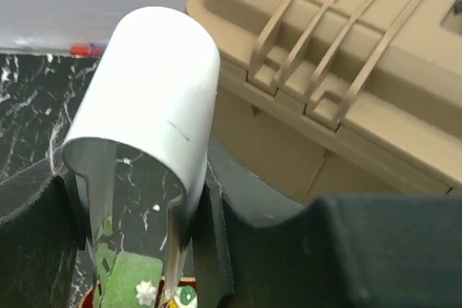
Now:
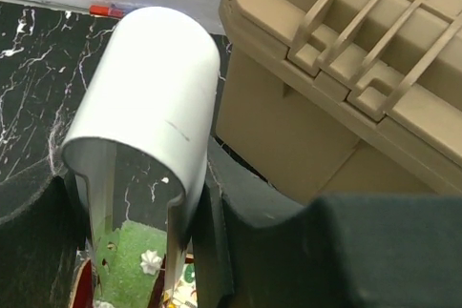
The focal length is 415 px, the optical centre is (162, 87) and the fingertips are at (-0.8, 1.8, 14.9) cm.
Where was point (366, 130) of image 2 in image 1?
[327, 139]
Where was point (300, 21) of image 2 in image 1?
[253, 45]
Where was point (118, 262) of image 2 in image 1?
[114, 297]
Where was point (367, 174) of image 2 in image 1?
[340, 179]
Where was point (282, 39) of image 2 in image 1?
[240, 64]
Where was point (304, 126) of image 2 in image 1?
[276, 141]
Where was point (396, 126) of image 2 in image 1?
[351, 132]
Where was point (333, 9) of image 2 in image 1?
[282, 31]
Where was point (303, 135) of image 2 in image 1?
[277, 150]
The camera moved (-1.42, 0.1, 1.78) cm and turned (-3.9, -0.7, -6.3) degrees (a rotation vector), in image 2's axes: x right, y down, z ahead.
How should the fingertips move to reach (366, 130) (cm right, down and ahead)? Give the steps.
In image 1: (327, 139)
Lens distortion: small
With the camera's turn undone = (327, 139) rotated by (3.9, 0.7, 6.3) degrees = (326, 129)
Disparity in x = 326 - 366 = -40 px
Pixels from centre = 326 - 162 = 164 px
Depth = (focal length × move right - pixels from centre × move ahead) / disparity = (415 × (-1.42) - 164 × 1.78) / (-40) = (-589.3 - 291.92) / (-40) = -881.22 / (-40) = 22.0 cm
Right of the camera = (x - centre x) × depth / focal length = (366 - 162) × 22.0 / 415 = 10.8 cm
Down from the camera = (y - centre y) × depth / focal length = (130 - 87) × 22.0 / 415 = 2.3 cm
Offset = (right, down, depth) - fingertips = (10.8, 2.3, 22.0) - (-0.8, 1.8, 14.9) = (11.6, 0.5, 7.1) cm
Between the fingers? no
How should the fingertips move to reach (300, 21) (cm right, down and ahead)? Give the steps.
In image 1: (253, 45)
Lens distortion: small
With the camera's turn undone = (253, 45) rotated by (3.9, 0.7, 6.3) degrees = (265, 27)
Disparity in x = 265 - 300 = -35 px
Pixels from centre = 265 - 162 = 103 px
Depth = (focal length × move right - pixels from centre × move ahead) / disparity = (415 × (-1.42) - 103 × 1.78) / (-35) = (-589.3 - 183.34) / (-35) = -772.64 / (-35) = 22.1 cm
Right of the camera = (x - centre x) × depth / focal length = (300 - 162) × 22.1 / 415 = 7.3 cm
Down from the camera = (y - centre y) × depth / focal length = (21 - 87) × 22.1 / 415 = -3.5 cm
Offset = (right, down, depth) - fingertips = (7.3, -3.5, 22.1) - (-0.8, 1.8, 14.9) = (8.1, -5.3, 7.2) cm
Between the fingers? no
